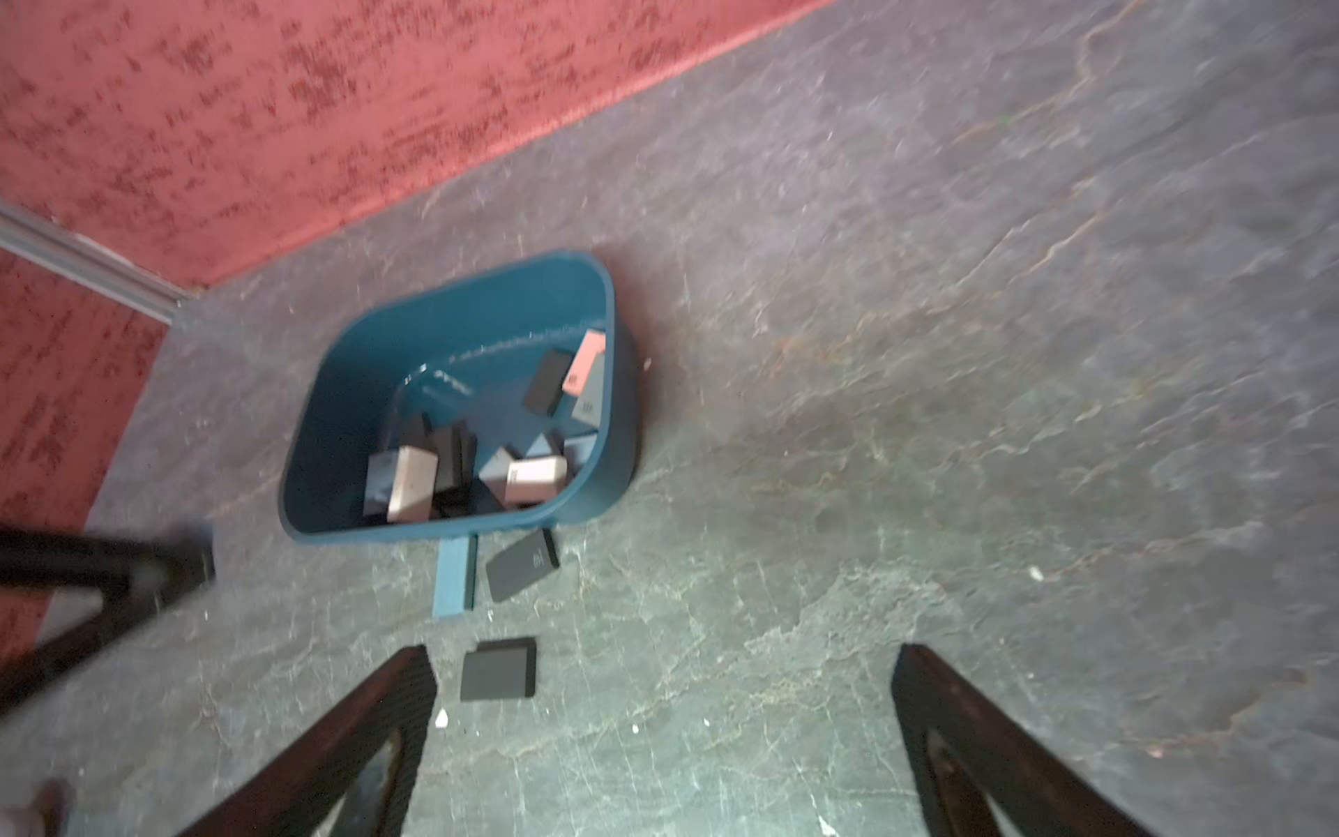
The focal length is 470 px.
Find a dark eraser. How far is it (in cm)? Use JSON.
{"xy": [527, 559], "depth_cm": 29.2}
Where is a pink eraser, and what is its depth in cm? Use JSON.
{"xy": [583, 370], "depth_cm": 32.9}
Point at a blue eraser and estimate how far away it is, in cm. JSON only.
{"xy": [453, 597], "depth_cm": 30.0}
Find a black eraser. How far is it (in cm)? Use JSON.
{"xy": [499, 664], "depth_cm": 27.2}
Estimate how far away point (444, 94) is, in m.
0.465
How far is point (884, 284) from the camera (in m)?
0.287
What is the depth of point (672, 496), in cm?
28.5
